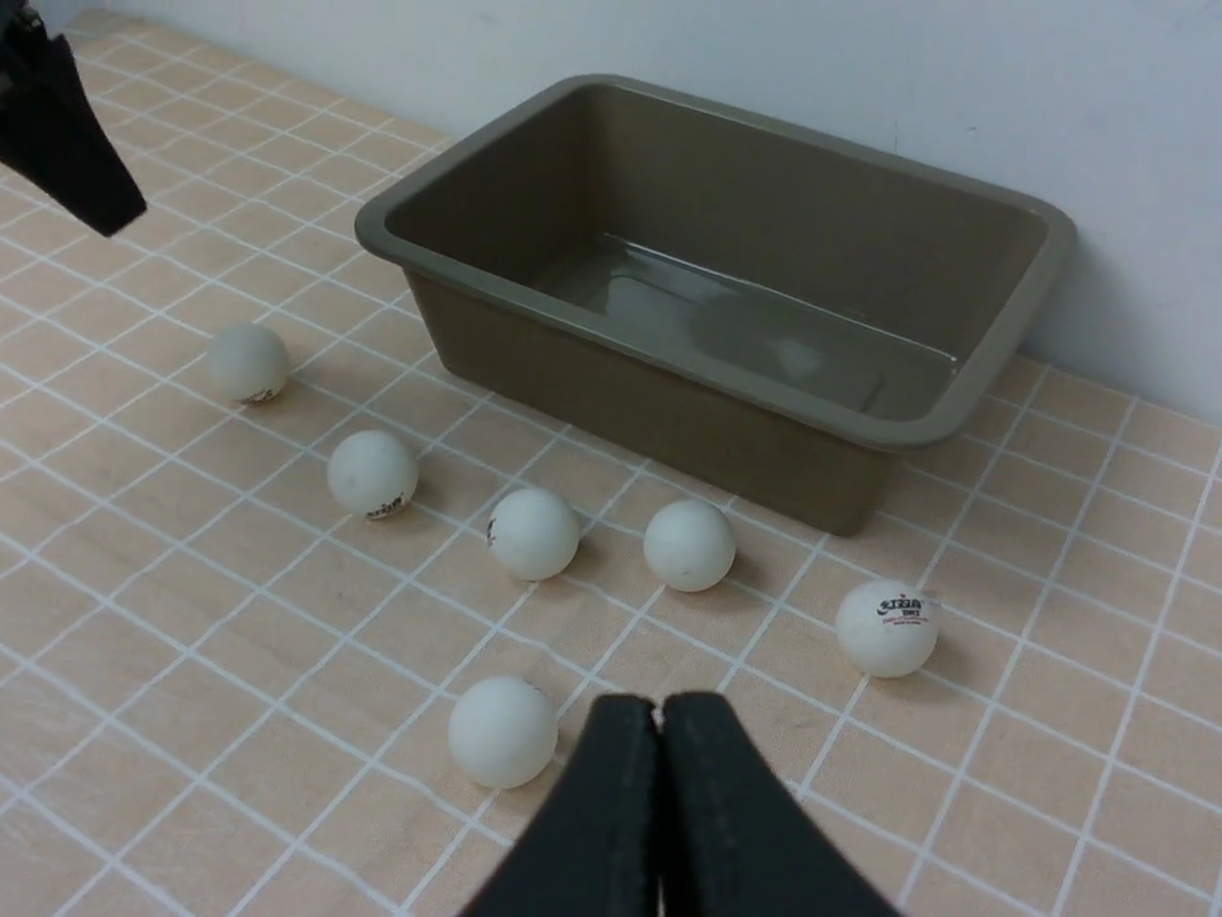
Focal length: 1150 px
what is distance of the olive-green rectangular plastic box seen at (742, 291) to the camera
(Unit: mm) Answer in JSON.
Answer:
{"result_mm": 685}
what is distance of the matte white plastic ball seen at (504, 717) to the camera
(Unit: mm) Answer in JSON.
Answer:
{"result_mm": 414}
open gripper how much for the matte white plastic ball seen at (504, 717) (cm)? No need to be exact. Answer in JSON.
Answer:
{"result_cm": 4}
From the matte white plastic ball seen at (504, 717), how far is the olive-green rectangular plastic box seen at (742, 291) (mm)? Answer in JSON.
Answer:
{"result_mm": 354}
